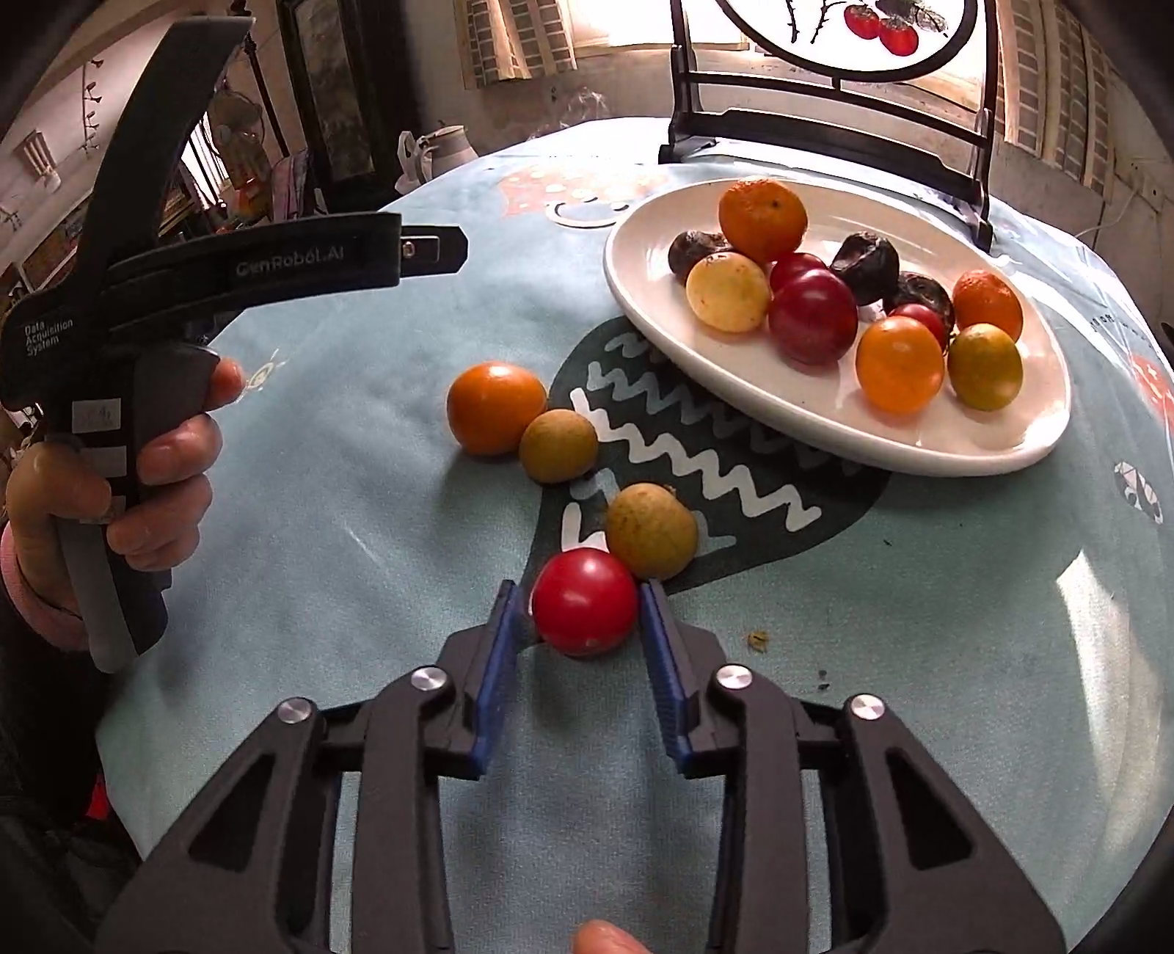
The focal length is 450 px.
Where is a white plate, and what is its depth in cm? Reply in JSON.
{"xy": [817, 395], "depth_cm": 16.0}
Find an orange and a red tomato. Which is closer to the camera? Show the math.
Orange: pixel (495, 398), depth ≈ 15.6 cm
Red tomato: pixel (585, 594), depth ≈ 10.7 cm
Comparison: 10.7 < 15.6
Closer to the camera: red tomato
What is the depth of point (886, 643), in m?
0.11
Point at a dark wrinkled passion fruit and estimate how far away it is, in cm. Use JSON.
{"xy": [866, 263], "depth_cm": 16.5}
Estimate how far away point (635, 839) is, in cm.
8.9
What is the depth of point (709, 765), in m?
0.06
